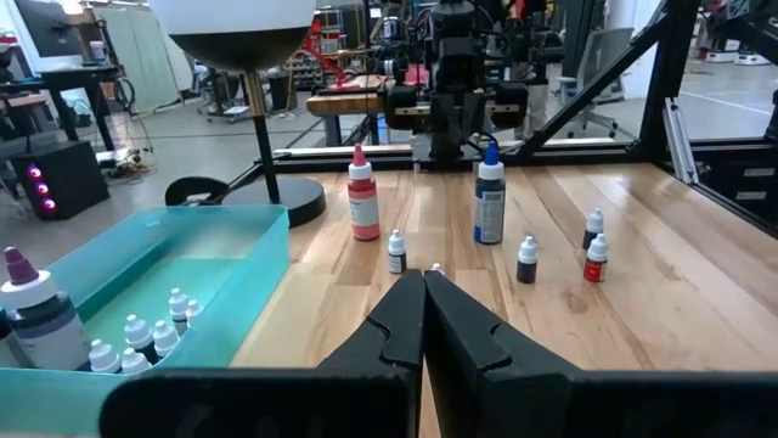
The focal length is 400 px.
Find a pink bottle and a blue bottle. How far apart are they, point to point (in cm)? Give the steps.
Pink bottle: pixel (362, 194), depth ≈ 47.6 cm
Blue bottle: pixel (489, 194), depth ≈ 44.7 cm
Offset across the image ≈ 14.5 cm
Depth offset = 47.6 - 44.7 = 2.9 cm
Straight-line distance = √(offset across the image² + depth offset²) = √(14.5² + 2.9²) = 14.8 cm
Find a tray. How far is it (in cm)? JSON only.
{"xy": [243, 222], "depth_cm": 46.7}
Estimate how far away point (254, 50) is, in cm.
45.6
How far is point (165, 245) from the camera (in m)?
0.490
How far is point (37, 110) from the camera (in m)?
3.061
